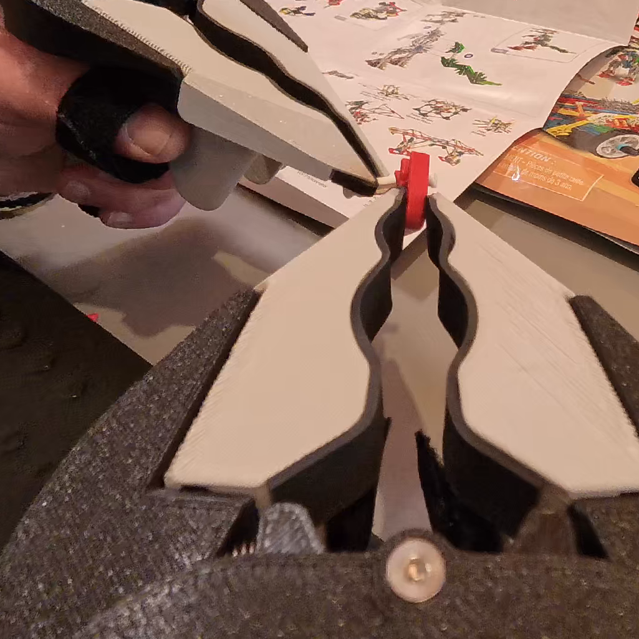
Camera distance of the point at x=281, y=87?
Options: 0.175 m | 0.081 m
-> 0.175 m
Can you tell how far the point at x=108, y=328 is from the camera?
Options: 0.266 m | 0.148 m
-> 0.266 m
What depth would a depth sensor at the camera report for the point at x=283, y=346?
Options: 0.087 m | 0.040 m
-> 0.087 m
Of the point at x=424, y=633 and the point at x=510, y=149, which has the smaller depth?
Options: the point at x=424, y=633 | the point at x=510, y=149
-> the point at x=424, y=633
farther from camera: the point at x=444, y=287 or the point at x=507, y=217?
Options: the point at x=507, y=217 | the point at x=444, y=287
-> the point at x=507, y=217
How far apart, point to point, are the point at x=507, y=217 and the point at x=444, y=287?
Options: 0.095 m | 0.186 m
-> 0.186 m
